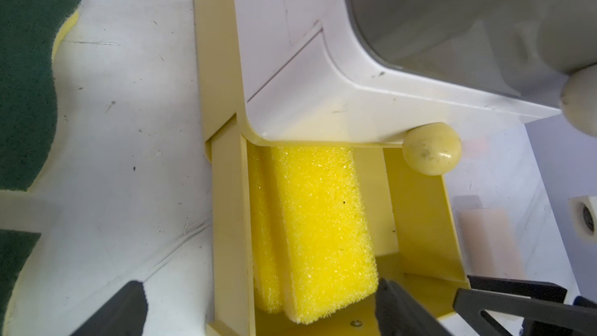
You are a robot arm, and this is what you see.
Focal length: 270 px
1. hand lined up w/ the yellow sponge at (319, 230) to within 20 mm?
No.
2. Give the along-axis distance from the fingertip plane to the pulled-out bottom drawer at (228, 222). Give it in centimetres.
6.6
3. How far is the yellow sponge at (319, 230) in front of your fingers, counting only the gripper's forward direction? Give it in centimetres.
7.2
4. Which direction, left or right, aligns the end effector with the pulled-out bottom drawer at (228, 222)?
left
